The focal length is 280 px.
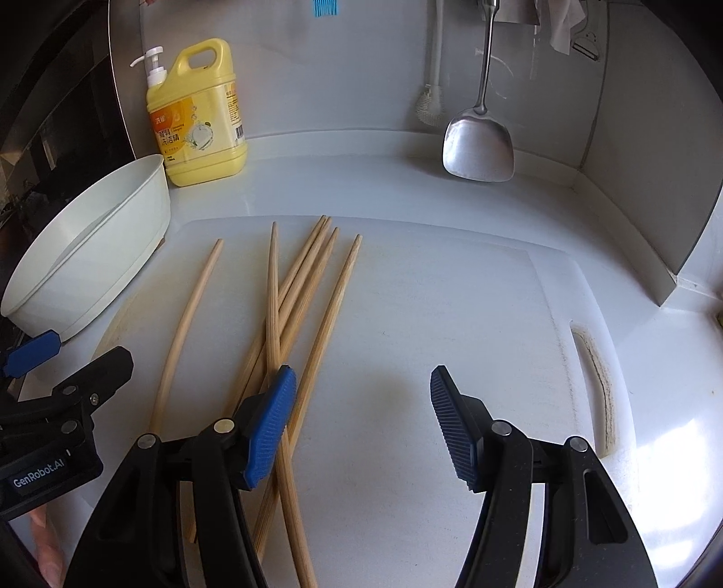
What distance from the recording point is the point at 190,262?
0.200m

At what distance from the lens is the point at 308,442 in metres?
0.115

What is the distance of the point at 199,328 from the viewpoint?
0.156 metres

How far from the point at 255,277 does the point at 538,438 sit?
0.662 ft

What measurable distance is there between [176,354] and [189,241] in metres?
0.129

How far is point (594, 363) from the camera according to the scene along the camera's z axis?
138 millimetres

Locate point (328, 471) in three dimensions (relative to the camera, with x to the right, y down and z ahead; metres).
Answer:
(-0.015, 0.071, 0.107)

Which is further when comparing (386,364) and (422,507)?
(386,364)

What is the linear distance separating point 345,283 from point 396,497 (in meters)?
0.126

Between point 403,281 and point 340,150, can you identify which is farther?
point 340,150

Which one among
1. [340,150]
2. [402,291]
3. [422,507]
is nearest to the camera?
[422,507]

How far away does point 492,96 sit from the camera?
0.903ft

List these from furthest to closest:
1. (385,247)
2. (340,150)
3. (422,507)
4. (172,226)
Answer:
(340,150), (172,226), (385,247), (422,507)

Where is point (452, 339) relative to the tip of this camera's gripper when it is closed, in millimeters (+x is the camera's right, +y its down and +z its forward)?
(49, -19, 21)

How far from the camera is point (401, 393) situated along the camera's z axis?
131mm

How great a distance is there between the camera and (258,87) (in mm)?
291

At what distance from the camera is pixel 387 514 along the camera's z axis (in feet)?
0.309

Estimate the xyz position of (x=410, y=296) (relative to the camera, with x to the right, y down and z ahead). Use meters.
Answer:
(0.029, -0.008, 0.171)

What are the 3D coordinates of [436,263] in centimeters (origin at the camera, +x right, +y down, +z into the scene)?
(5.2, -3.2, 19.0)

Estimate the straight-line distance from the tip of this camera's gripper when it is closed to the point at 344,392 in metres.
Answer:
0.012

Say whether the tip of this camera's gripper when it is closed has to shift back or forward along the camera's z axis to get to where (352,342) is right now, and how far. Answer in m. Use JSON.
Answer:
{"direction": "forward", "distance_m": 0.021}

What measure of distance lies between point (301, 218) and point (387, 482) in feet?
0.686

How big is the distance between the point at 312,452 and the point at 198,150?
1.292 feet

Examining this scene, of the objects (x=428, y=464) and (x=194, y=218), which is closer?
(x=428, y=464)

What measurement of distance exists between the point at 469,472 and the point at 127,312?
248 mm

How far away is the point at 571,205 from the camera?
29.8cm

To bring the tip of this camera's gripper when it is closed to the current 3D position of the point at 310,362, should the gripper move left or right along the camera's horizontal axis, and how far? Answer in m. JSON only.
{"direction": "left", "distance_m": 0.028}
